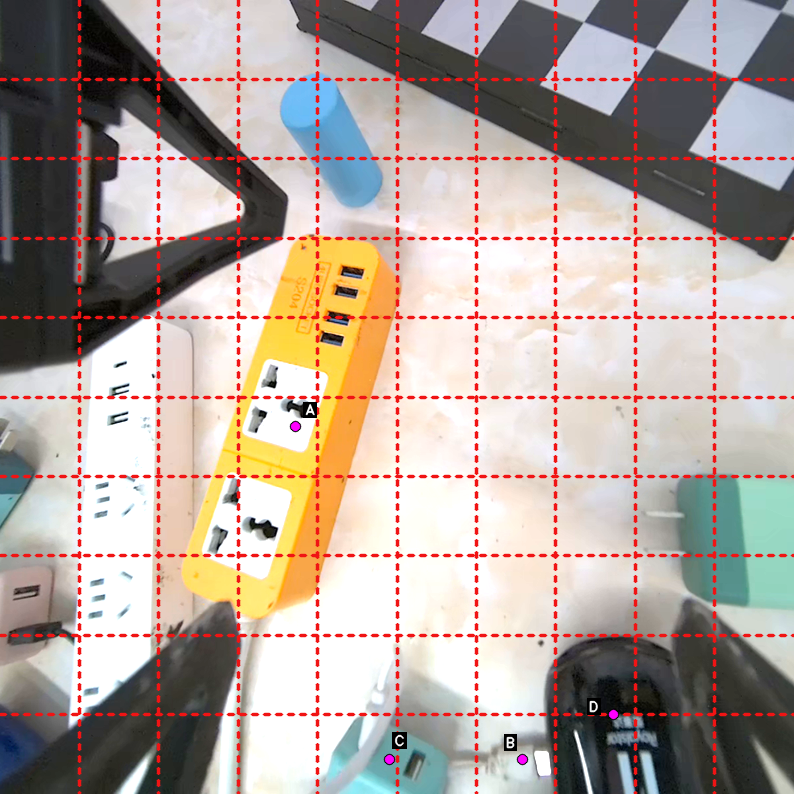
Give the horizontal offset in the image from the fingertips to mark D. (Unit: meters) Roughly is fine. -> right by 0.05
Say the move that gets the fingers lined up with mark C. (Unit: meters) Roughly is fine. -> left by 0.02, down by 0.10
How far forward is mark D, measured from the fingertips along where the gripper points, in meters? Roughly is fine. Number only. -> 0.02
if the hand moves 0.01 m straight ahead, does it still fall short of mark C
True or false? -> true
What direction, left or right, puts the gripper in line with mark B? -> right
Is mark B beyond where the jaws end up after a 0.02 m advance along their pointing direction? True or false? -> true
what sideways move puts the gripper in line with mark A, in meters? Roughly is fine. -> left by 0.07
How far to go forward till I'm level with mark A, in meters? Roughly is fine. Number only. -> 0.10
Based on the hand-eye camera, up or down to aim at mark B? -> down
